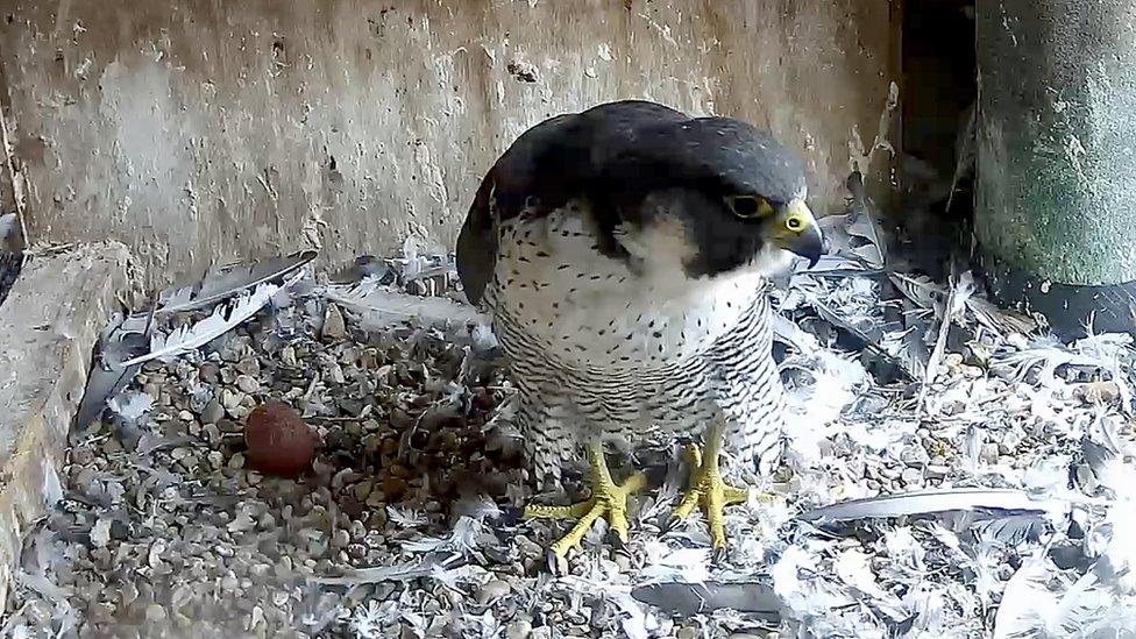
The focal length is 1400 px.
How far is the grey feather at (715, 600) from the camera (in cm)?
193.9
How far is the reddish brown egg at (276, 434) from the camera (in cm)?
224.2
